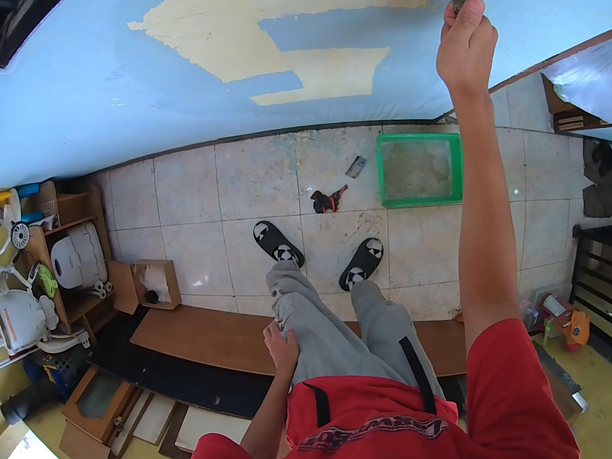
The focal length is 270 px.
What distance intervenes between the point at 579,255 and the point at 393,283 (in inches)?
54.88

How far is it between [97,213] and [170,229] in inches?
26.64

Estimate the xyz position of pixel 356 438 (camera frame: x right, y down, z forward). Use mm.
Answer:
(49, 240, 240)

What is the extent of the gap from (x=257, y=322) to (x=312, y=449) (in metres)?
1.275

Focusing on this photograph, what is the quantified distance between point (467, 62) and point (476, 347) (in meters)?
0.300

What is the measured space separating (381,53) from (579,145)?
1726 millimetres

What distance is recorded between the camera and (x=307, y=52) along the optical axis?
399mm

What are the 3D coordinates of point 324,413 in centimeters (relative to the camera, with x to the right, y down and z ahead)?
(2.3, 32.2, 39.8)

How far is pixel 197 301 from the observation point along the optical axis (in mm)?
1493

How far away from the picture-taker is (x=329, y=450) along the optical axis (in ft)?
0.776

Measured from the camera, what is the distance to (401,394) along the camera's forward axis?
1.401 feet

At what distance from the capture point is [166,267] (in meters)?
1.412

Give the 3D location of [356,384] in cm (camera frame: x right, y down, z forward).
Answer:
(8.9, 29.8, 45.8)

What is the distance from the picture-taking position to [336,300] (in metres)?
1.386

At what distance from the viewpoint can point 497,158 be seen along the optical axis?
0.234m

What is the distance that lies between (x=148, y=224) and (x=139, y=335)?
65.1 centimetres

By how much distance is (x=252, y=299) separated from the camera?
1.425m

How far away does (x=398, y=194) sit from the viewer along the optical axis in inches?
46.36
